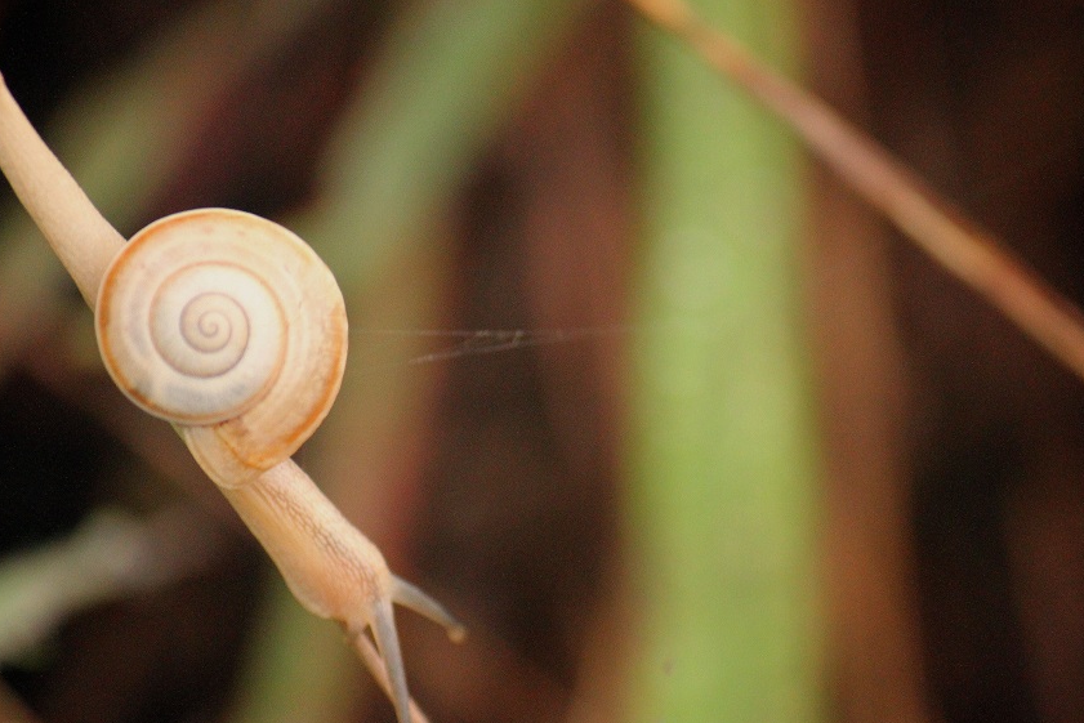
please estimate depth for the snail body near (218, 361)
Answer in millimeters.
68 millimeters
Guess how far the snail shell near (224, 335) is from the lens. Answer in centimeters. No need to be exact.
7 centimeters
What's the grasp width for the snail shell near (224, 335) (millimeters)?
15 millimeters
